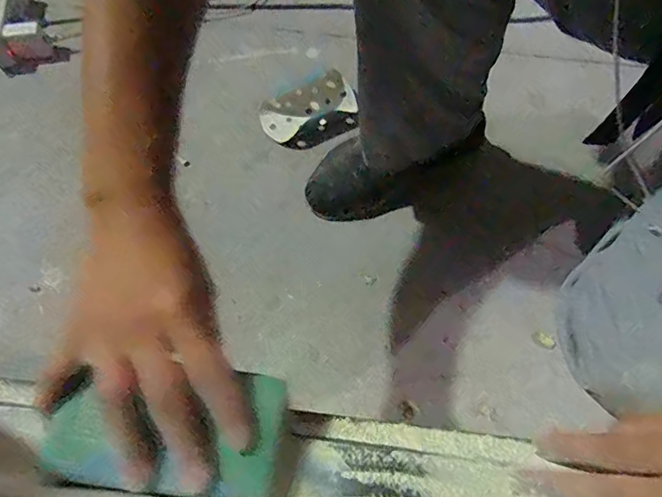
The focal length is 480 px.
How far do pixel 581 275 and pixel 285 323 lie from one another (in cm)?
34.4

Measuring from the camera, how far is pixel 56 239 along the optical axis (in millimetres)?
660

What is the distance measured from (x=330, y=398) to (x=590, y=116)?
59.4cm

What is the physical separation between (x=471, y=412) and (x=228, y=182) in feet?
1.485

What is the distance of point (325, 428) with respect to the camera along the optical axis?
0.324 m

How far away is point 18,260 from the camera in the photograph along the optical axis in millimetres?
653

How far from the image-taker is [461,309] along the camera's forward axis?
63.1cm

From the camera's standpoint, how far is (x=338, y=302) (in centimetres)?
62.6

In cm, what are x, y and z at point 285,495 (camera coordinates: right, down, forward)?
(-2.8, 15.0, 29.3)

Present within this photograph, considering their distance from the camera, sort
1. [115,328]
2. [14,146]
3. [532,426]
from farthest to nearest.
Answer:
[14,146]
[532,426]
[115,328]

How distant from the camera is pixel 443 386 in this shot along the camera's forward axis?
1.916ft

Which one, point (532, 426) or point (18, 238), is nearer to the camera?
point (532, 426)

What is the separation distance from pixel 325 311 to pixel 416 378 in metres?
0.140

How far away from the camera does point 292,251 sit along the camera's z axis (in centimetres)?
66.7

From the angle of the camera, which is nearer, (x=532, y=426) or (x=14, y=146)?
(x=532, y=426)

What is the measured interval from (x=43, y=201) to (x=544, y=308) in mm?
697

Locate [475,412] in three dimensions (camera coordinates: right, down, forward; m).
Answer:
(0.171, 0.193, 0.568)

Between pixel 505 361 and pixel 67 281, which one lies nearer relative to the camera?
pixel 505 361

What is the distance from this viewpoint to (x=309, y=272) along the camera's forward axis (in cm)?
63.9

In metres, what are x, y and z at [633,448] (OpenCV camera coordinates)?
(0.177, 0.117, 0.283)

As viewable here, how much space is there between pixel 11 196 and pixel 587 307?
0.728 metres

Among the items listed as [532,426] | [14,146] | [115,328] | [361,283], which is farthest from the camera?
[14,146]

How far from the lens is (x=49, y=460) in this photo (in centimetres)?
28.7
